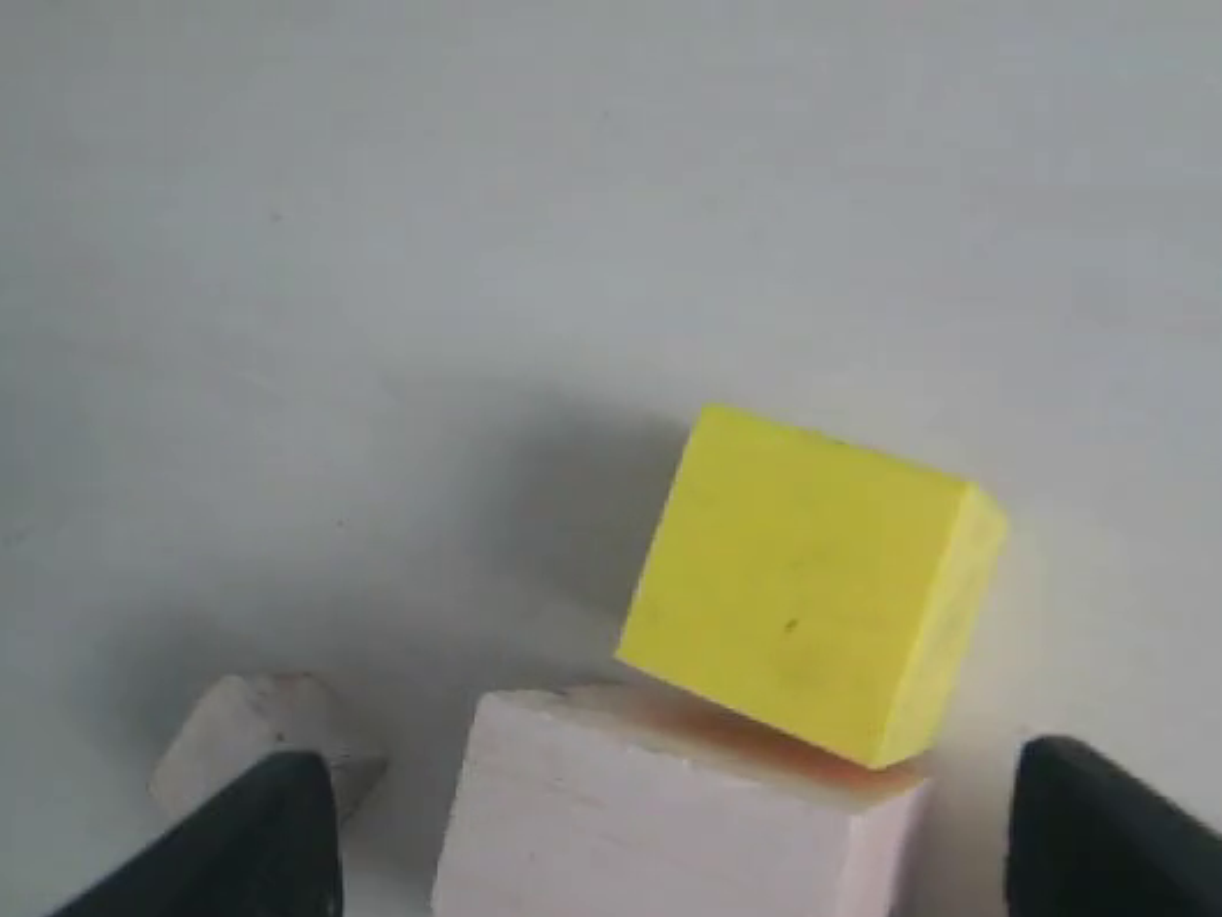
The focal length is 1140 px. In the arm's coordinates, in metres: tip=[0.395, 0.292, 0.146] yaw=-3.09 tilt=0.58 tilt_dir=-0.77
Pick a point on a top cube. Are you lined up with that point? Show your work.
Top cube: pixel (815, 568)
Where the gripper would land: (883, 725)
Error right in the picture ~ -0.014 m
Error up in the picture ~ 0.030 m
Picture right, in the arm's axes = (cos(yaw), sin(yaw)) = (cos(-3.09), sin(-3.09)) = (-0.999, -0.052)
Picture up, in the arm's axes = (-sin(yaw), cos(yaw)) = (0.052, -0.999)
Move = error right * picture right + error up * picture up = -0.014 * (-0.999, -0.052) + 0.030 * (0.052, -0.999) = (0.016, -0.029) m
Goal = tip + move = (0.395, 0.292) + (0.016, -0.029) = (0.411, 0.263) m
Length of the move = sqrt(0.016**2 + (-0.029)**2) = 0.033 m
Lined up (within 0.02 m)? 0.033 >= 0.02, so no
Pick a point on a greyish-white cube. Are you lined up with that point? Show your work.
Greyish-white cube: pixel (667, 885)
Where the gripper would land: (883, 725)
Error right in the picture ~ -0.036 m
Error up in the picture ~ -0.029 m
Picture right, in the arm's axes = (cos(yaw), sin(yaw)) = (cos(-3.09), sin(-3.09)) = (-0.999, -0.052)
Picture up, in the arm's axes = (-sin(yaw), cos(yaw)) = (0.052, -0.999)
Move = error right * picture right + error up * picture up = -0.036 * (-0.999, -0.052) + (-0.029) * (0.052, -0.999) = (0.034, 0.031) m
Goal = tip + move = (0.395, 0.292) + (0.034, 0.031) = (0.429, 0.323) m
Length of the move = sqrt(0.034**2 + 0.031**2) = 0.046 m
Lined up (within 0.02 m)? 0.046 >= 0.02, so no
